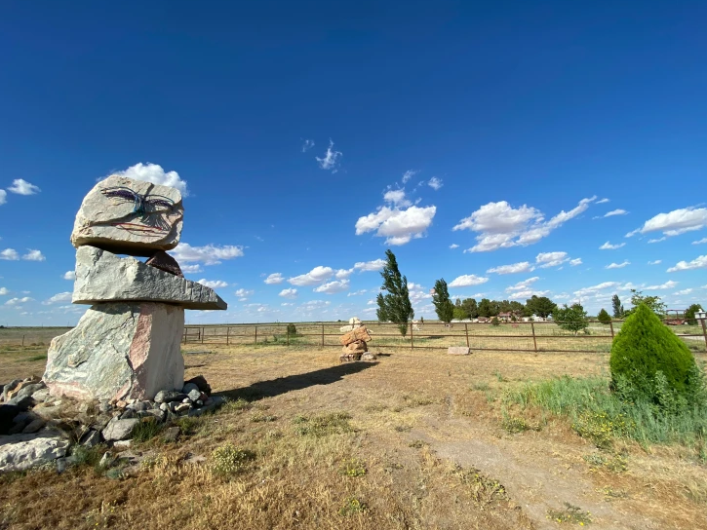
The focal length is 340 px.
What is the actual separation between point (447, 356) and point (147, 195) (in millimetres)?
13754

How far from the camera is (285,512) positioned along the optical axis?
329 centimetres

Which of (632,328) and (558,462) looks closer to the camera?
(558,462)

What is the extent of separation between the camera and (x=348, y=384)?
32.7ft

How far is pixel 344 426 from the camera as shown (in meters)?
5.95

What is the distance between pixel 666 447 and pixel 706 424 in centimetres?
81

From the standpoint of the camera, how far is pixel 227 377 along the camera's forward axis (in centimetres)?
1129

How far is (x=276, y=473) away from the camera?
417 cm

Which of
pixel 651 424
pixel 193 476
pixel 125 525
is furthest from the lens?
pixel 651 424

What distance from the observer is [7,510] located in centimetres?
332

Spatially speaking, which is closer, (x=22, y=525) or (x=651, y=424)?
(x=22, y=525)

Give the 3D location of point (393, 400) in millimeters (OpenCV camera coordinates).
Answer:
(935, 3184, 7884)

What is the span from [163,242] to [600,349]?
18974 millimetres

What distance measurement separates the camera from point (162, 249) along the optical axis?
7.45m

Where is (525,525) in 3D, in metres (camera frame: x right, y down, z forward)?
(1.58, 2.41, 3.11)

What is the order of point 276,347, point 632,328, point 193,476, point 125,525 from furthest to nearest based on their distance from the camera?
point 276,347 > point 632,328 > point 193,476 > point 125,525

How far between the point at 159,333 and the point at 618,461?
7896mm

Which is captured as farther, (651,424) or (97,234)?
(97,234)

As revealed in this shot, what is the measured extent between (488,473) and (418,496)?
1087 mm

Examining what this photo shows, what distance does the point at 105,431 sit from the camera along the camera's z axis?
5264mm

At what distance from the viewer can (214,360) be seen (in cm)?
1625

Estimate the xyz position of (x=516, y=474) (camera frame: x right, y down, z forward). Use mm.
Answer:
(1982, 2562, 4102)

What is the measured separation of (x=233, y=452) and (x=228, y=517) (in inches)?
55.4
